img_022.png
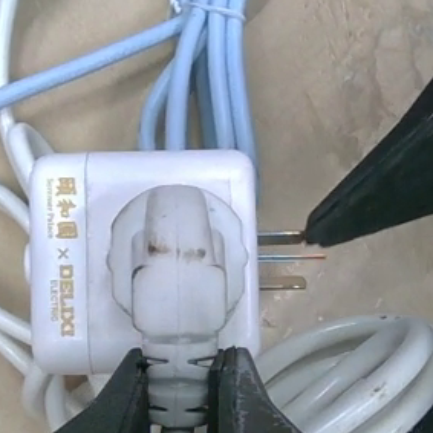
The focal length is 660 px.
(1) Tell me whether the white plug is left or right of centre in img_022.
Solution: left
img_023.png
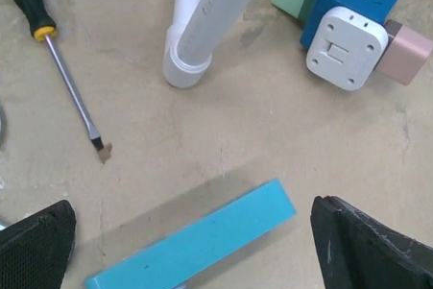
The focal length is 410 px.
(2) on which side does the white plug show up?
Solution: right
